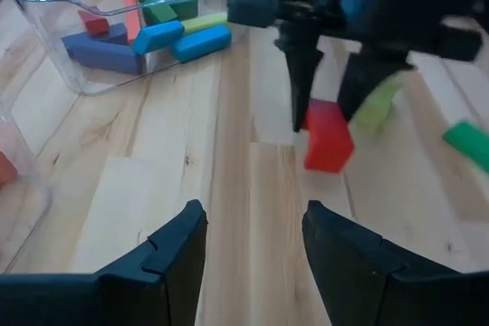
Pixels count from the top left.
1. If this scene were split into depth-ordered layers for compositing, would the layer for the red block seen at <330, 145> sit below the layer for the yellow-green block seen at <196, 23>?
no
2. For someone facing the camera, would it be right to tell them the yellow-green block seen at <196, 23> is on their left compared to the red block seen at <330, 145>?
no
3. With x increasing toward the image's left edge, which of the red block seen at <330, 145> or the green block seen at <465, 137> has the smaller x?
the green block
4. Leaving out the nearer of the red block seen at <330, 145> and the yellow-green block seen at <196, 23> to the camera, is the yellow-green block seen at <196, 23> the one left?
yes
5. On a mirror-reversed display of this view, which side of the yellow-green block seen at <196, 23> would the green block seen at <465, 137> show up on, right or left?
left
6. After turning the picture upside down, would the red block seen at <330, 145> end up nearer the top edge than the yellow-green block seen at <196, 23>?
yes
